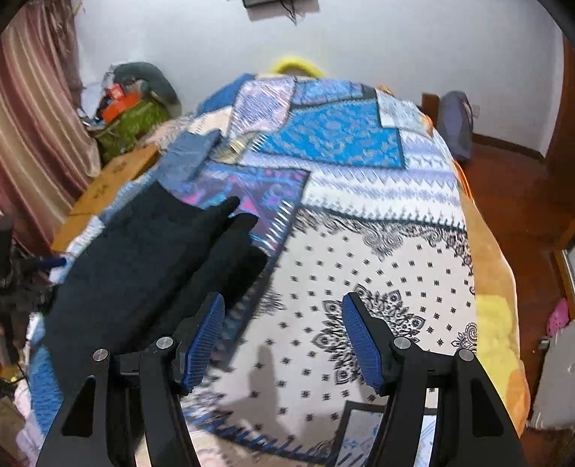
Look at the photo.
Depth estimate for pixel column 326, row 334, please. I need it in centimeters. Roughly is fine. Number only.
19
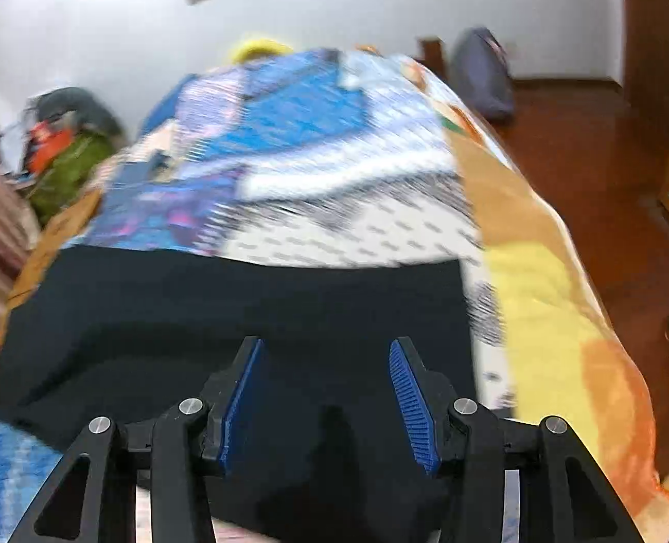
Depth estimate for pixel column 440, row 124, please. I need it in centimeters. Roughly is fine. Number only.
34
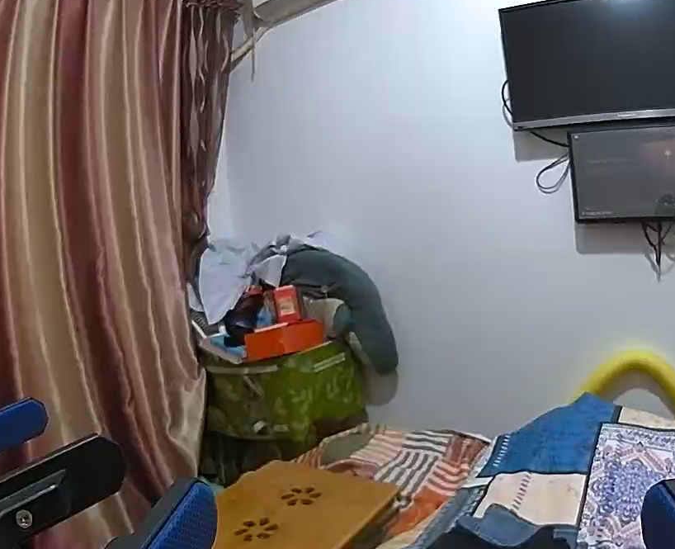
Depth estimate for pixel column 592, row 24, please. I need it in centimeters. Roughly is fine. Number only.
128
